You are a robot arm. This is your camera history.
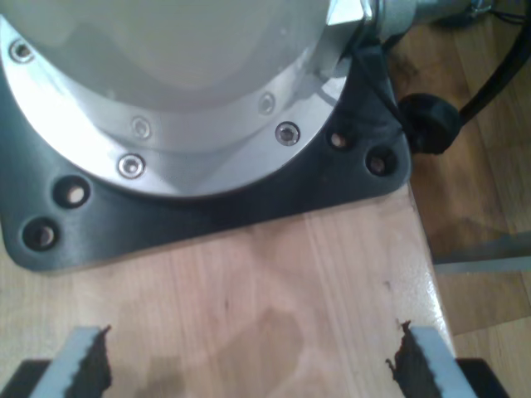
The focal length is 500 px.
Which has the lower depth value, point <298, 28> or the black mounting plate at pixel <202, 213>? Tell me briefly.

The closer one is point <298, 28>.

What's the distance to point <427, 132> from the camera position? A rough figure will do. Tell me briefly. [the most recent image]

It's 19 centimeters away.

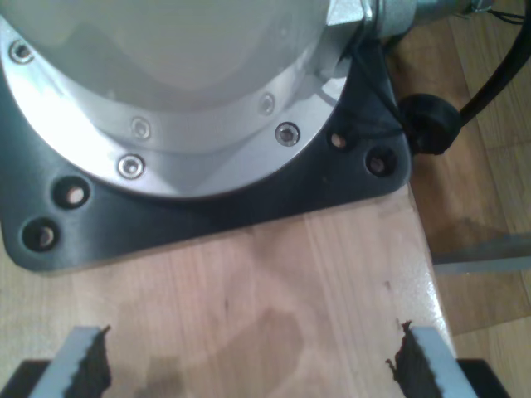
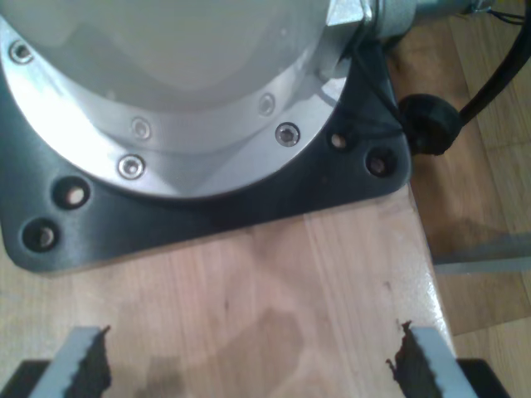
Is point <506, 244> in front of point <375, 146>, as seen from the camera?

No.

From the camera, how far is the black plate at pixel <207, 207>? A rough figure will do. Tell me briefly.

Approximately 17 centimeters.

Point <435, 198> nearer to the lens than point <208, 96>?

No.

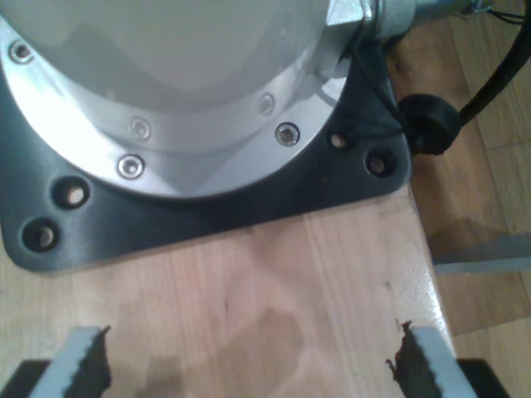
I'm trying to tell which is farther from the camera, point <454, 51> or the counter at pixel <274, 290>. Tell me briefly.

My answer is point <454, 51>.

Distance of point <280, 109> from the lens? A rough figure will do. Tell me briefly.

I'd estimate 13 centimeters.

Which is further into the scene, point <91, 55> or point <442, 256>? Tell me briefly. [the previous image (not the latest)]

Point <442, 256>, it's more distant.

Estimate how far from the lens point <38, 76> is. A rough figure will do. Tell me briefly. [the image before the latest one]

The camera is 10 centimeters from point <38, 76>.

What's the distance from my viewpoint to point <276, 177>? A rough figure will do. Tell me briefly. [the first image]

Approximately 17 centimeters.

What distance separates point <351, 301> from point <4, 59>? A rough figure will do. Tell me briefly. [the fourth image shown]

Around 15 centimeters.

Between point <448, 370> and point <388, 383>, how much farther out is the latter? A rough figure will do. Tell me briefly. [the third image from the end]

8 centimeters more distance.

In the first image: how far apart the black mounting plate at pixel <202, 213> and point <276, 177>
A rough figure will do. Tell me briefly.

Looks like 3 centimeters.

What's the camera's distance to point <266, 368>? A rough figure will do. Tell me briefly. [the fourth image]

That's 18 centimeters.

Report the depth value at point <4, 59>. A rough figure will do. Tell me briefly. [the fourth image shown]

Depth: 17 centimeters.

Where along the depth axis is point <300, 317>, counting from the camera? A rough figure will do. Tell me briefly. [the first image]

The camera is 18 centimeters from point <300, 317>.

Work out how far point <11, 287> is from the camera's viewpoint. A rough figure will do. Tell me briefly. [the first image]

It's 17 centimeters away.

